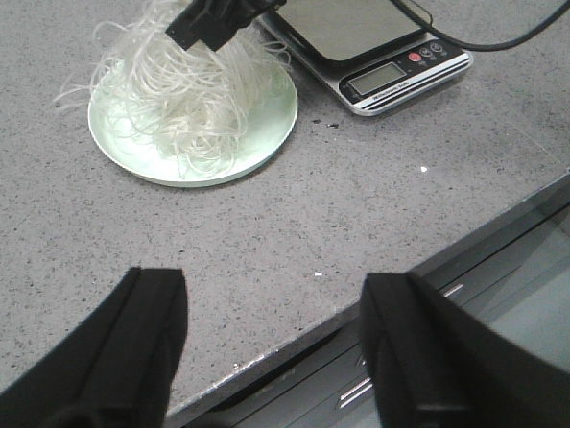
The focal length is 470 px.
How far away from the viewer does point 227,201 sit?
0.377 m

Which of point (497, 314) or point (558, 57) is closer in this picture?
point (558, 57)

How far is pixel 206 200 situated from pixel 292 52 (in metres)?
0.186

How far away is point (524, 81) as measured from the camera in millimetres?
471

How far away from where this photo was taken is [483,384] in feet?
0.249

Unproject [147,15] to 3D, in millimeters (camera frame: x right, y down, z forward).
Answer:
(-115, -166, 387)

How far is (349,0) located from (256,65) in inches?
6.24

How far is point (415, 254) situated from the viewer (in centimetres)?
35.6

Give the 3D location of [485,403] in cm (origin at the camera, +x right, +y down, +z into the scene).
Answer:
(3.1, 2.9, 7.5)

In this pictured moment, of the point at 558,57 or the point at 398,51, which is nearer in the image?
the point at 398,51

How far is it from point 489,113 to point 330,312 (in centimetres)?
25.5

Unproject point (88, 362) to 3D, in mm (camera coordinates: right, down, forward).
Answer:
(-33, 25, 80)

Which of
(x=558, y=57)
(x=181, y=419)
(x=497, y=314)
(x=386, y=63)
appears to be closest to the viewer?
(x=181, y=419)

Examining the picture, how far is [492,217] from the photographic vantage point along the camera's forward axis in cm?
37.7

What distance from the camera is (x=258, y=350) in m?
0.312

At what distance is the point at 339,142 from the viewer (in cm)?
41.7

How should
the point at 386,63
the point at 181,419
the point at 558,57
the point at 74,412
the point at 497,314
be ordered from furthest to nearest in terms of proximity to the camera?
1. the point at 497,314
2. the point at 558,57
3. the point at 386,63
4. the point at 181,419
5. the point at 74,412

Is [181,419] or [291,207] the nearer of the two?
[181,419]

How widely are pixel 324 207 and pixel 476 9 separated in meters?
0.341

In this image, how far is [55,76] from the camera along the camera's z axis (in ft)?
1.498

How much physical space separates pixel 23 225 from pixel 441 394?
360mm

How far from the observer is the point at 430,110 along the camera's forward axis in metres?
0.443

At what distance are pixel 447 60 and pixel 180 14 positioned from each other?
263mm
